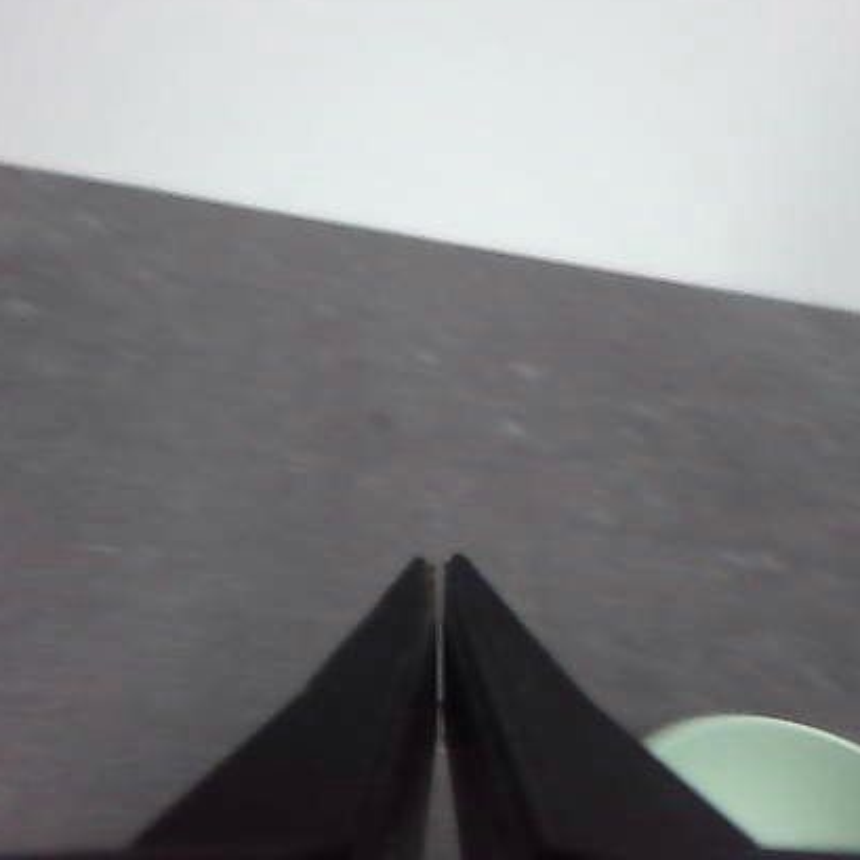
Image vertical correction to aim the gripper at the green bowl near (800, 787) ... Down.
forward reach from fingertips to the green bowl ... 140 mm.
left or right from the jaws to the green bowl ... Right.
